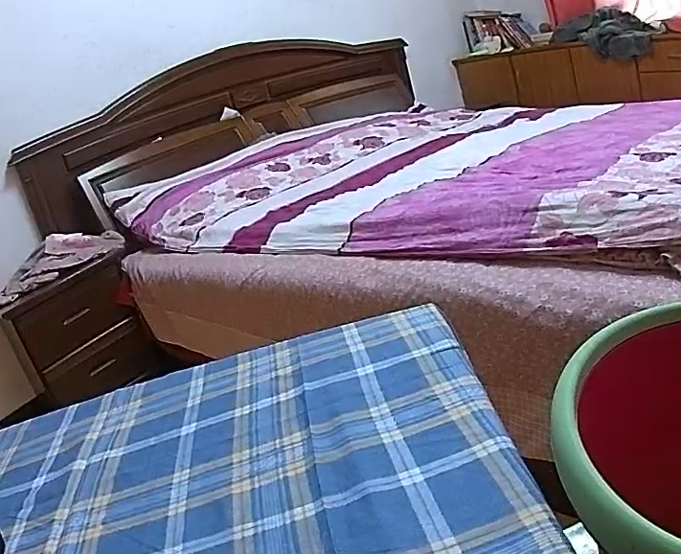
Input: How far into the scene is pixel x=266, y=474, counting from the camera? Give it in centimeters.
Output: Depth: 37.3 cm.
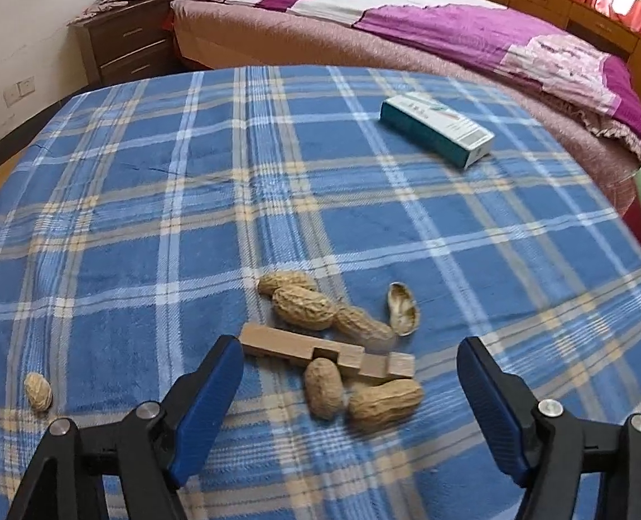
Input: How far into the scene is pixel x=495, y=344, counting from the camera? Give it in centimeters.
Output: Depth: 15.5 cm.
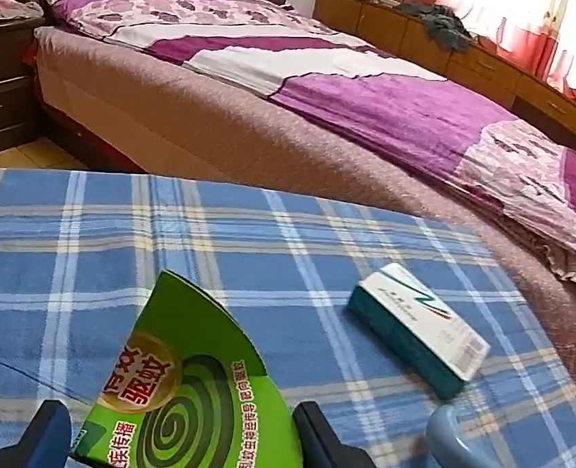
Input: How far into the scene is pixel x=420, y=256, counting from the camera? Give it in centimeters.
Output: Depth: 34.4 cm.
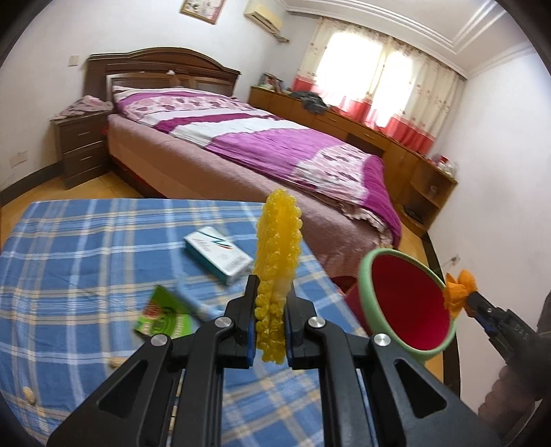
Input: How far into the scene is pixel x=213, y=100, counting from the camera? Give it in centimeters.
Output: Depth: 179.9 cm.
